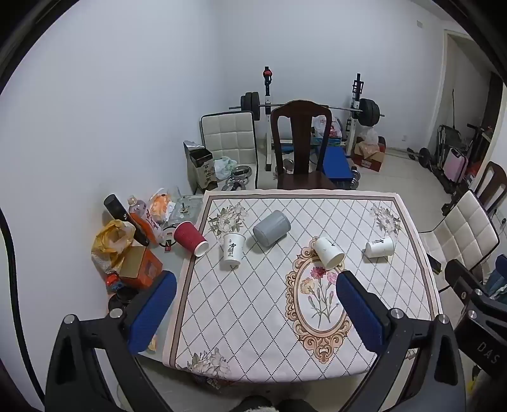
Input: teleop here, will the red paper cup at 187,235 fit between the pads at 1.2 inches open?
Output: No.
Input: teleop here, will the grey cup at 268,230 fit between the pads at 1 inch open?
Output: No.
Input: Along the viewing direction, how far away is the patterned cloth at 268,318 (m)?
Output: The depth of the patterned cloth at 268,318 is 0.494 metres.
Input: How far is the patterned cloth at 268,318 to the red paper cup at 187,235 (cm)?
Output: Measured in 3D, the distance from the patterned cloth at 268,318 to the red paper cup at 187,235 is 37.1 centimetres.
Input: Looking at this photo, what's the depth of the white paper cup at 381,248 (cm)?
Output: The distance from the camera to the white paper cup at 381,248 is 53.9 centimetres.
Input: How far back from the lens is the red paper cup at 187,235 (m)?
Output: The distance from the camera to the red paper cup at 187,235 is 0.625 metres.
